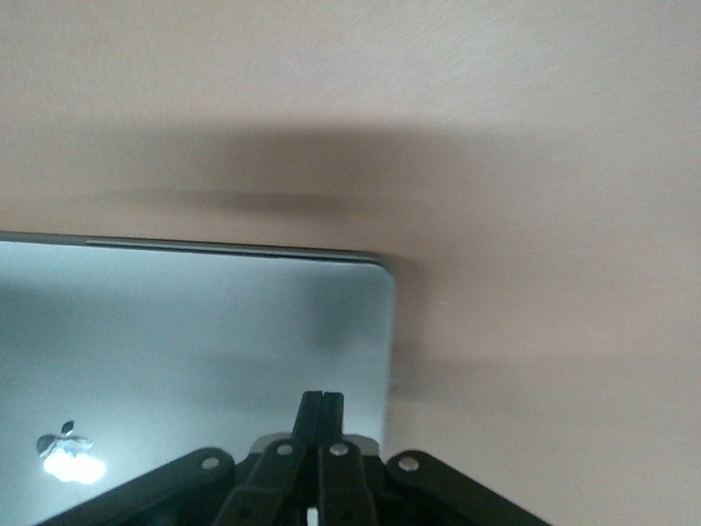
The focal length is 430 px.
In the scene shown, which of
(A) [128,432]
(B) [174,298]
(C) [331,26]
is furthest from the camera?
(A) [128,432]

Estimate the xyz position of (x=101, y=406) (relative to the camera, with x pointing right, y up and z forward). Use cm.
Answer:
(-11.8, -6.6, 19.6)

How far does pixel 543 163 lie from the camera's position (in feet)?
0.510

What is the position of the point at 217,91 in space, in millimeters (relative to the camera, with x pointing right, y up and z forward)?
(-50, 64, 155)

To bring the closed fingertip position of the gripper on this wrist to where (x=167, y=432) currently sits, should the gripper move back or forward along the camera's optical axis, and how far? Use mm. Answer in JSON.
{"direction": "forward", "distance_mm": 35}

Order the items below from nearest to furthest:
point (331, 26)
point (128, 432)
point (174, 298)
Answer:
point (331, 26) → point (174, 298) → point (128, 432)

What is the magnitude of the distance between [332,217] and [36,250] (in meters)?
0.122

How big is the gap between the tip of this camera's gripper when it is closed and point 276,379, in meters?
0.031

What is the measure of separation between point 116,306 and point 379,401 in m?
0.119

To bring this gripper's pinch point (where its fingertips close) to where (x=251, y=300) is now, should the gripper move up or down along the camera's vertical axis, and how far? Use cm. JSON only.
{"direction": "up", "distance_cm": 4.5}

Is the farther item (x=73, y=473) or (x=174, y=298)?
(x=73, y=473)

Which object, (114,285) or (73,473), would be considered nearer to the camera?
(114,285)

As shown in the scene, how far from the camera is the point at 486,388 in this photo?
0.190m

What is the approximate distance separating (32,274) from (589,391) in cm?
24.5

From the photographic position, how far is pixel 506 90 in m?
0.148

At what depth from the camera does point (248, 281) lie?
168 mm

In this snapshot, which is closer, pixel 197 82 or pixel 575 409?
pixel 197 82

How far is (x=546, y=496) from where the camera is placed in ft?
0.684

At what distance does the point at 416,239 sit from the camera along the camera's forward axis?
169 millimetres

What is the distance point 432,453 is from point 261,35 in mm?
193

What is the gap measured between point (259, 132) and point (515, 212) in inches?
4.02

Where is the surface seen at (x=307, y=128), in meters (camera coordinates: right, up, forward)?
(-0.017, 0.051, 0.157)

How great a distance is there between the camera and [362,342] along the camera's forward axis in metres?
0.174

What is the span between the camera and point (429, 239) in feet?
0.552

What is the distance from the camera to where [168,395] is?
191mm

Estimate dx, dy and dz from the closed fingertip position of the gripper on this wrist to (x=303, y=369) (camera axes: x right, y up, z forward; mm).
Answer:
(-10, 15, 17)

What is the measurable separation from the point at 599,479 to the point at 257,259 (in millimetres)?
192
